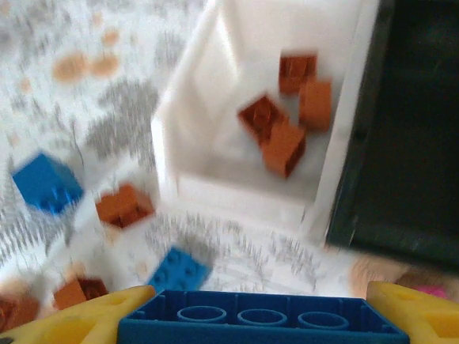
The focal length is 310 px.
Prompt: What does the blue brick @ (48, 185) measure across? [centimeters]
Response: approximately 4.3 cm

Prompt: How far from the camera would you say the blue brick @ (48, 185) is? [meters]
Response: approximately 0.247 m

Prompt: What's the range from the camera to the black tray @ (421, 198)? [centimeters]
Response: approximately 23.1 cm

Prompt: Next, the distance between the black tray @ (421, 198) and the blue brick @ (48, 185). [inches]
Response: approximately 11.5 in

